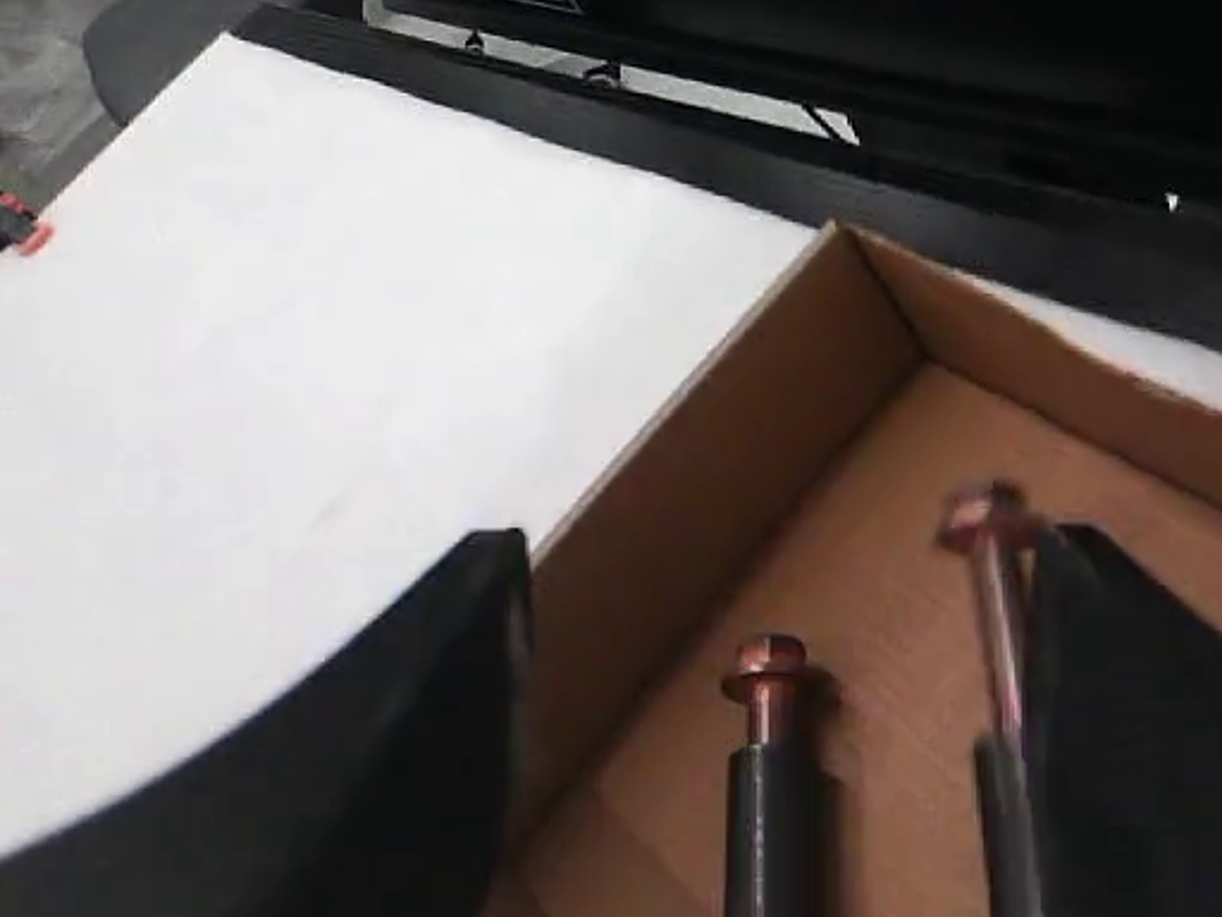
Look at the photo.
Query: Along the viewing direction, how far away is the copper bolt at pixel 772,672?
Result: About 23 cm.
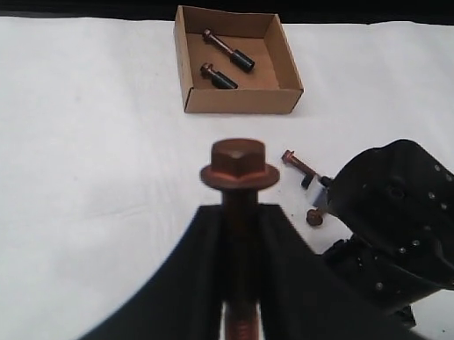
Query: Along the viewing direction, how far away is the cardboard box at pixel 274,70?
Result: About 64 cm.
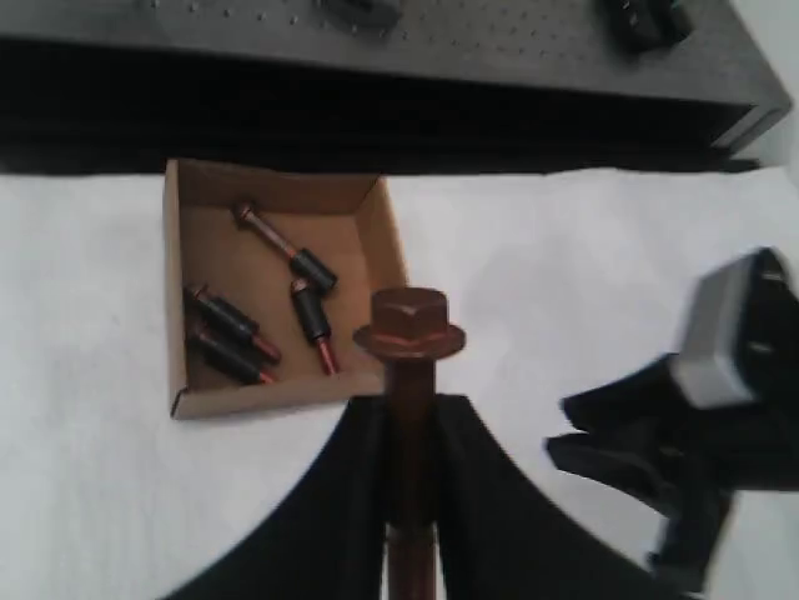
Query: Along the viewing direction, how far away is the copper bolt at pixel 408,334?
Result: About 10 cm.
